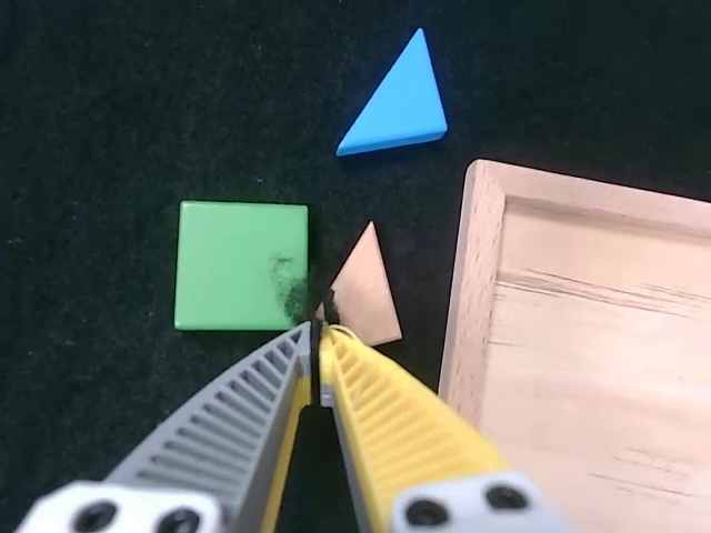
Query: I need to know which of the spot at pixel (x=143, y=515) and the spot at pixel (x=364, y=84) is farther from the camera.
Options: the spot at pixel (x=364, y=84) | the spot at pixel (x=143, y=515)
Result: the spot at pixel (x=364, y=84)
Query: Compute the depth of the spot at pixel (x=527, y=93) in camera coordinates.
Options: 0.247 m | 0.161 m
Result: 0.161 m
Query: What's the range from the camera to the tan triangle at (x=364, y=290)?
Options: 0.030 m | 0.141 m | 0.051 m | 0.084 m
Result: 0.141 m
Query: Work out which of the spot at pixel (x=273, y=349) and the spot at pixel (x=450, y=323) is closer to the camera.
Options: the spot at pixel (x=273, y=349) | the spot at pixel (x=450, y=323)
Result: the spot at pixel (x=273, y=349)
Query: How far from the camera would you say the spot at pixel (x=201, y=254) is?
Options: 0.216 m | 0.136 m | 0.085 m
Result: 0.136 m
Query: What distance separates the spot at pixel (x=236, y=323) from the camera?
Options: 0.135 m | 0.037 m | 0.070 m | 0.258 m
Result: 0.135 m
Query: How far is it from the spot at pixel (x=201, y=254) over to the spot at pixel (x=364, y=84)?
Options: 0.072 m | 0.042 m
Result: 0.072 m
